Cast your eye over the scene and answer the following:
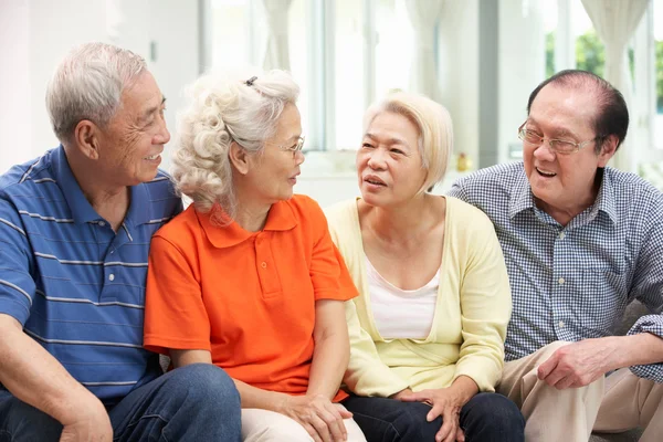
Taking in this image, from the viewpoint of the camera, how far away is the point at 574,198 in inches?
92.6

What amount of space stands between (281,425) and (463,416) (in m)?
0.51

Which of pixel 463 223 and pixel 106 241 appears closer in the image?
pixel 106 241

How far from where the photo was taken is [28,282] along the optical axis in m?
1.66

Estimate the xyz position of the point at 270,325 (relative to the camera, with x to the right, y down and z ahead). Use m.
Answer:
(-0.15, 0.25, 1.94)

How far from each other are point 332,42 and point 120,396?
5.65m

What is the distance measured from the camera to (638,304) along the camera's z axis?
252cm

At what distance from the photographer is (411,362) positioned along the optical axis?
216 centimetres

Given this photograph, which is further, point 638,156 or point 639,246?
point 638,156

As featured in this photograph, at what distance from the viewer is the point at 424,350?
2182mm

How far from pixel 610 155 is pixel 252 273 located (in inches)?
45.3

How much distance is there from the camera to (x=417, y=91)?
7352 mm

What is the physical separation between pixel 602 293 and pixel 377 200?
0.74 meters

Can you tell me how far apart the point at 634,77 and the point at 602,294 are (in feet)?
19.1

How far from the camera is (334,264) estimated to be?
2.06m

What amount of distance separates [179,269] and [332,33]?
5523mm

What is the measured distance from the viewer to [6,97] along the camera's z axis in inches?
232

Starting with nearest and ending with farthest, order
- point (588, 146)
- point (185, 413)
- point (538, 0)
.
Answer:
point (185, 413) → point (588, 146) → point (538, 0)

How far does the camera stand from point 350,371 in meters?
2.08

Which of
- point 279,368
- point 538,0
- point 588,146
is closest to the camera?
point 279,368

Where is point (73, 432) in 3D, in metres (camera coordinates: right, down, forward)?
(-0.49, 0.40, 1.55)

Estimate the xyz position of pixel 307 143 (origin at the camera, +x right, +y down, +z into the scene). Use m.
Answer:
(-0.21, -0.69, 7.27)

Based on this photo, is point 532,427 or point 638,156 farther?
point 638,156
